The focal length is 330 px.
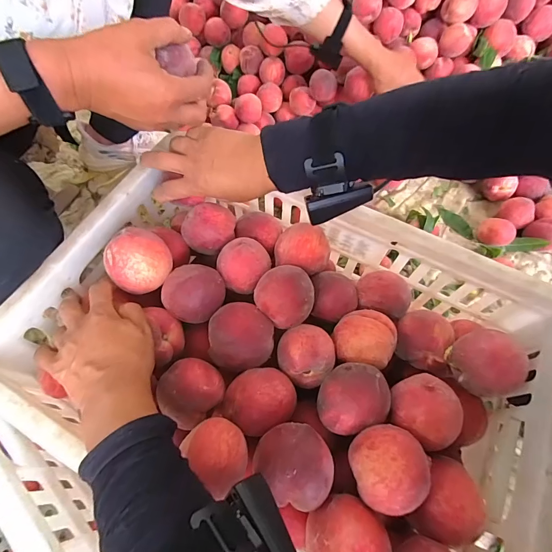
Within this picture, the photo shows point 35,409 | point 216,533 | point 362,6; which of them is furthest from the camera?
point 362,6

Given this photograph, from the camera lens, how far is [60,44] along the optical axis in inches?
10.87

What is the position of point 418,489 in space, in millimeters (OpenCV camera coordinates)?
(116, 173, 271)

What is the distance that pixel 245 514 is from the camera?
23.3 cm

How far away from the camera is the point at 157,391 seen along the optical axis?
33.3cm

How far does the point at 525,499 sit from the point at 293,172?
0.334 m

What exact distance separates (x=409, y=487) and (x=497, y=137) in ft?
0.912

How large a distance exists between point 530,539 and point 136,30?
20.46 inches

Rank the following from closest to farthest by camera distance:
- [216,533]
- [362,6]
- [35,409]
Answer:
[216,533]
[35,409]
[362,6]

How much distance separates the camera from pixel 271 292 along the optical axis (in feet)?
1.172

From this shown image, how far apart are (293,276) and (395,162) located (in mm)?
152

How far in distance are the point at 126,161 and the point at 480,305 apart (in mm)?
754

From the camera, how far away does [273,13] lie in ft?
1.952

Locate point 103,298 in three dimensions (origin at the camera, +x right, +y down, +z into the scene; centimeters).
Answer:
(-16.8, 2.2, 32.7)

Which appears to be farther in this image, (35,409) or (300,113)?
(300,113)

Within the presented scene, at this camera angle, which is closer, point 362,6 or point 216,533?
point 216,533

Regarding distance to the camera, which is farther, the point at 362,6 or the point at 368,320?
the point at 362,6

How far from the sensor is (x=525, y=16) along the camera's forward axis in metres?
0.740

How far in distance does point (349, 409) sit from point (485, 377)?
0.465 ft

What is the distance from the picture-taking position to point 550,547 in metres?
0.243

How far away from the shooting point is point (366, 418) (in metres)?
0.312

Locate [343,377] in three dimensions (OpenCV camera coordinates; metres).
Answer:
(0.067, 0.099, 0.328)

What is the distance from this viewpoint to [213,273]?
1.249 feet
